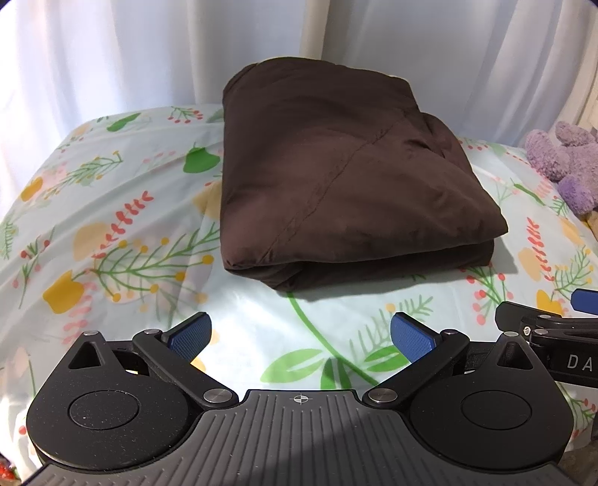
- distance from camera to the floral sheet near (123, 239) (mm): 285
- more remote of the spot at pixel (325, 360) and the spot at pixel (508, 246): spot at pixel (508, 246)
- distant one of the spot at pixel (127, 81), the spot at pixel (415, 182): spot at pixel (127, 81)
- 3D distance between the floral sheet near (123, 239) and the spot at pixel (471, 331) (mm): 405
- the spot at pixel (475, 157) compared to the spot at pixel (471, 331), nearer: spot at pixel (471, 331)
